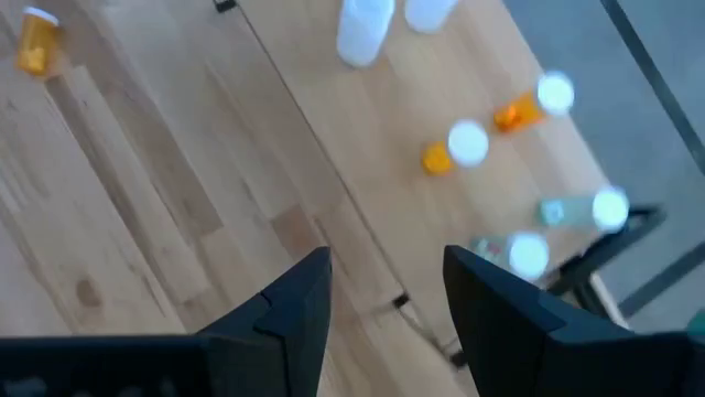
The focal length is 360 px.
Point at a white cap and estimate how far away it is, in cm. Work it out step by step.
Location: (468, 142)
Opposite edges: (468, 120), (468, 167)
Apparent size = 167 − 120 = 47 px
Actual size ≈ 2.8 cm
Depth = focal length × actual size / apparent size = 360 × 2.8 / 47 = 21.4 cm
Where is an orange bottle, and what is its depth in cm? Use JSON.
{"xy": [544, 103], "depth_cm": 22.9}
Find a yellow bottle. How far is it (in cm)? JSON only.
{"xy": [40, 23], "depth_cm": 36.5}
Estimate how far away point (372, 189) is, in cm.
27.0
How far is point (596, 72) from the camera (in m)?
1.471
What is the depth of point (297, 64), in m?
0.270
